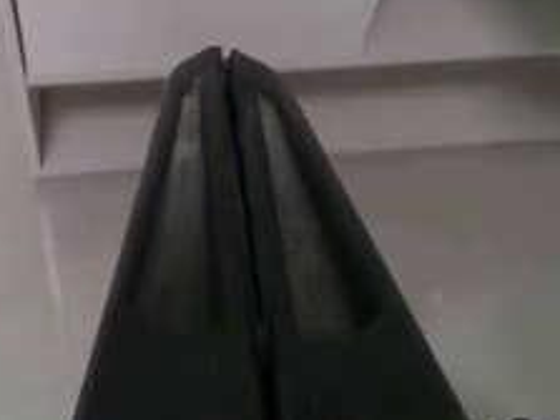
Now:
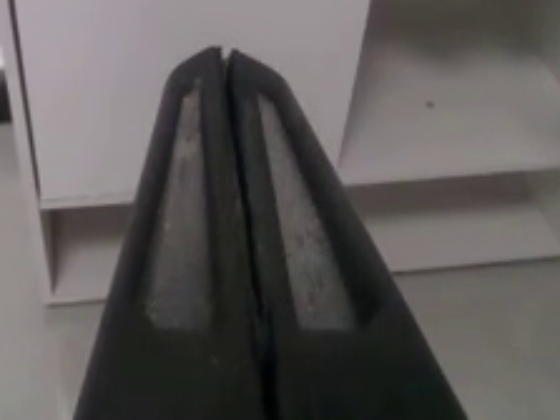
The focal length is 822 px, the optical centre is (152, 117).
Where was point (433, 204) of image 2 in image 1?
[456, 76]
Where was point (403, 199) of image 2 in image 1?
[428, 76]
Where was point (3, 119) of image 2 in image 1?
out of view
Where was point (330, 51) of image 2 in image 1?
out of view
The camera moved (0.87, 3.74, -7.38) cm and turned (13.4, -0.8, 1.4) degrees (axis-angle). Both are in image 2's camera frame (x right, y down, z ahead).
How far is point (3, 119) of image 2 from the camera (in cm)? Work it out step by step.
In image 1: out of view, so can't triangulate
Depth by eye ~ 80.9 cm
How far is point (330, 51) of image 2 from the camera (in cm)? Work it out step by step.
In image 1: out of view, so can't triangulate
Depth by eye ~ 52.6 cm
